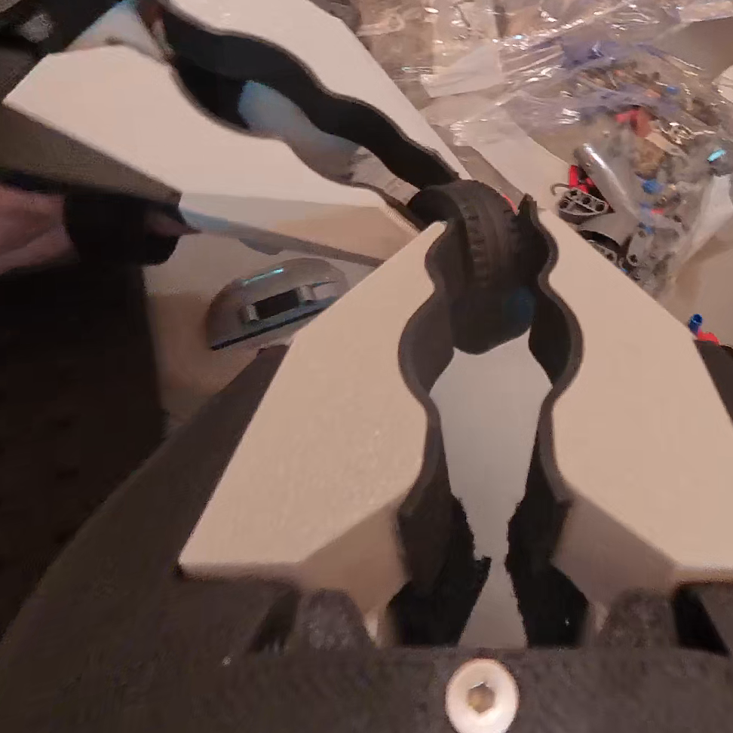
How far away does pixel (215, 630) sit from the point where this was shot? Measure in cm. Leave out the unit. 6.6
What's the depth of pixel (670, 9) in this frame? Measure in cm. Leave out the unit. 25.4
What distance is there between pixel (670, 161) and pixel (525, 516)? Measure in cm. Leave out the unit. 19.7
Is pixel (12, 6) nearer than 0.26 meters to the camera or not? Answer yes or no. Yes.
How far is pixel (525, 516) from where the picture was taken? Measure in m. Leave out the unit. 0.222
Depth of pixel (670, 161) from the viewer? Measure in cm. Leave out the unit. 28.1
